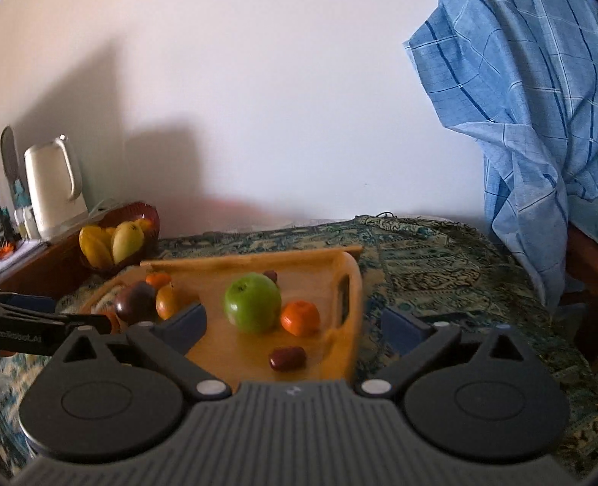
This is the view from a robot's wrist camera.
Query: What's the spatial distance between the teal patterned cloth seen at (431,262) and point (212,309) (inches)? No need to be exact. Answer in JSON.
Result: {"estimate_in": 12}
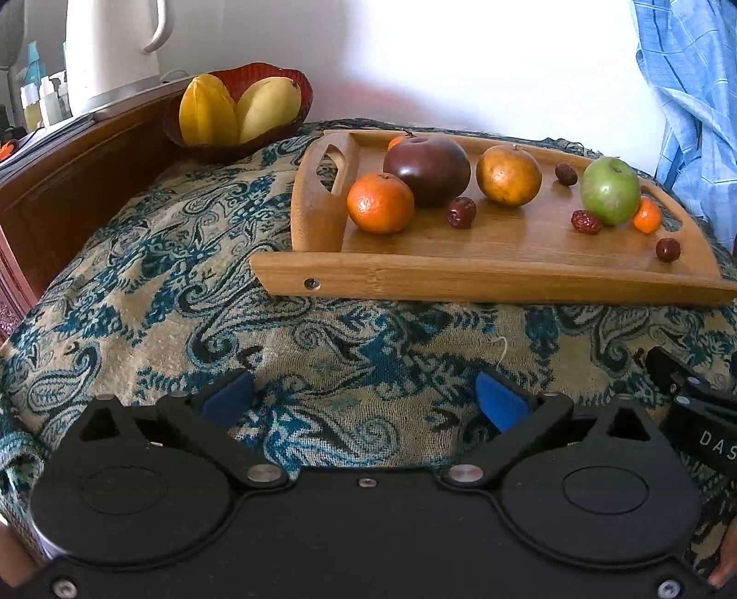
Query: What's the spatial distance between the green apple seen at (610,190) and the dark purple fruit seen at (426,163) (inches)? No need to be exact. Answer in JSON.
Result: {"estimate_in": 6}
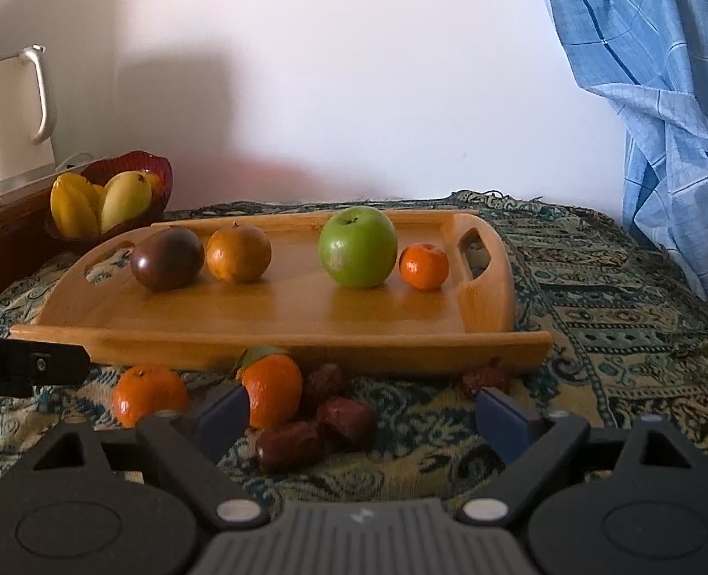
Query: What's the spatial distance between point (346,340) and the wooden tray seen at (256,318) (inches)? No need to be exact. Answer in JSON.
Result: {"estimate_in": 4}
